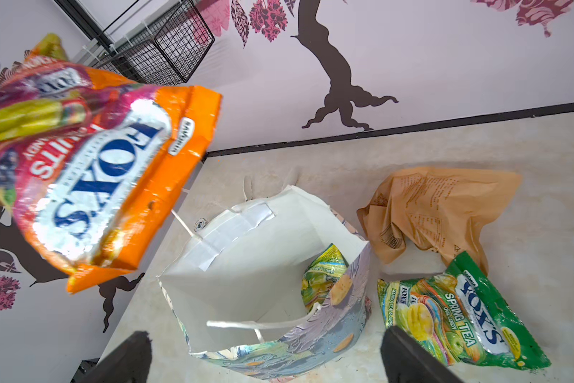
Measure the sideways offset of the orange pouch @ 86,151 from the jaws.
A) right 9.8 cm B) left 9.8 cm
B) left 9.8 cm

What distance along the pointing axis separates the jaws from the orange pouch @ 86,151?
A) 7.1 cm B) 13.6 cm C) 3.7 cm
A) 7.1 cm

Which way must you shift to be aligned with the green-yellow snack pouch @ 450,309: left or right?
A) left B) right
B) right

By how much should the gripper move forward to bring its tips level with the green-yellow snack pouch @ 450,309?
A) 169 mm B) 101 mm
A) 169 mm

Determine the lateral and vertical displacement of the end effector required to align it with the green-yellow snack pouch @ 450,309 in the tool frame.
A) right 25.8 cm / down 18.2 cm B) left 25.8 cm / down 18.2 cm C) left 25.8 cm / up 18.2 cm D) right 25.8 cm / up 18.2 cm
A) right 25.8 cm / down 18.2 cm

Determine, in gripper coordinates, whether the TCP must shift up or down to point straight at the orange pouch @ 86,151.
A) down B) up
B) up

